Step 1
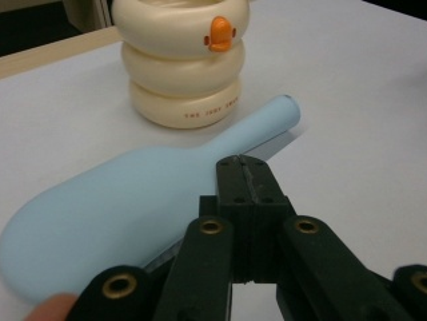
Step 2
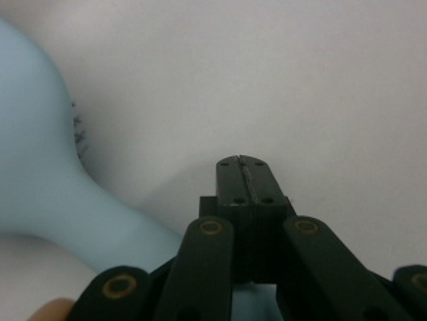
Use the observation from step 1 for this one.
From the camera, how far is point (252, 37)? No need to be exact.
39 cm.
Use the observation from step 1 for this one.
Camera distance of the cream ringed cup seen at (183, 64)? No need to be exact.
21 cm.
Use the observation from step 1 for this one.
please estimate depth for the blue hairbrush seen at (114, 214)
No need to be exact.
16 cm.
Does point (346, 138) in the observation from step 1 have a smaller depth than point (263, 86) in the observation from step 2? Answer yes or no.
No.
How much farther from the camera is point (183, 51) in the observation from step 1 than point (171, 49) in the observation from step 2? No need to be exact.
6 cm.
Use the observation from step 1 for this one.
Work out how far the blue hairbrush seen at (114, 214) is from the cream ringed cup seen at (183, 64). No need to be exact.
11 cm.
